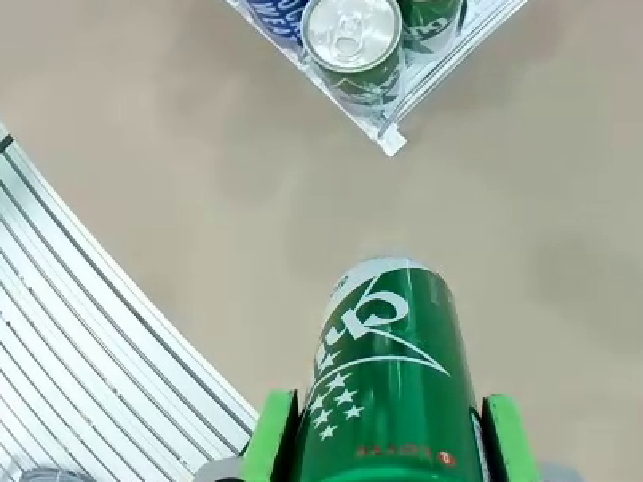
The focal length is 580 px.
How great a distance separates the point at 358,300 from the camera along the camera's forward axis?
0.172 m

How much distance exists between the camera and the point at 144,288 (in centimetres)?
45.7

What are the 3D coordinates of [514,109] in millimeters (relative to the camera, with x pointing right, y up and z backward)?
(142, 99, -404)

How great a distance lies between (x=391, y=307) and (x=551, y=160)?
294 mm

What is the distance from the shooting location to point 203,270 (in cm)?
45.1

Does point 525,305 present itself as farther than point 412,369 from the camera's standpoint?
Yes

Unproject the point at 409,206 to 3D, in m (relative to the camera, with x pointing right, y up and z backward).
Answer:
(0.065, 0.026, -0.422)

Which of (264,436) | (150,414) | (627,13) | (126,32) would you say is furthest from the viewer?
(150,414)

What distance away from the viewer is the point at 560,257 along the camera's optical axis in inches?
15.89

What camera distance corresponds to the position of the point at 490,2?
398mm

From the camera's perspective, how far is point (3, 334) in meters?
0.642

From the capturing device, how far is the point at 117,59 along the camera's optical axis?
458mm

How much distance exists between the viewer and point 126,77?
17.98 inches

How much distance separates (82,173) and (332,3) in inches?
11.27

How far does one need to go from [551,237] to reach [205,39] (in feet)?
1.029

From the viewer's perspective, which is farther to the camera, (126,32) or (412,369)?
(126,32)

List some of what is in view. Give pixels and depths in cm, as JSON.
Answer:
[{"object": "green can", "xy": [390, 412], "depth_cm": 11.5}]

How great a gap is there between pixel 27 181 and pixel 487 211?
1.701 ft
